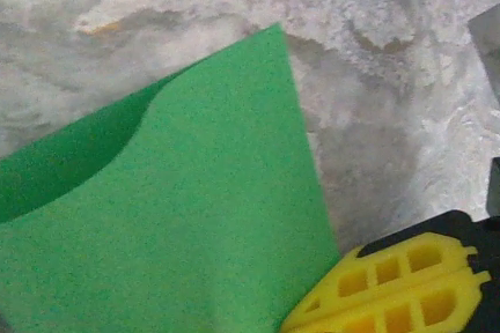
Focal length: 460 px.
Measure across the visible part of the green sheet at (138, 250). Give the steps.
True span ~ 8.3 cm
Edge pixels: (14, 326), (308, 148)
Apparent span = sqrt((308 - 14)**2 + (326 - 148)**2) = 344 px
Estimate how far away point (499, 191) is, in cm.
15.8
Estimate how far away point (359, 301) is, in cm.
13.5
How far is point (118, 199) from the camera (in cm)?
9.1
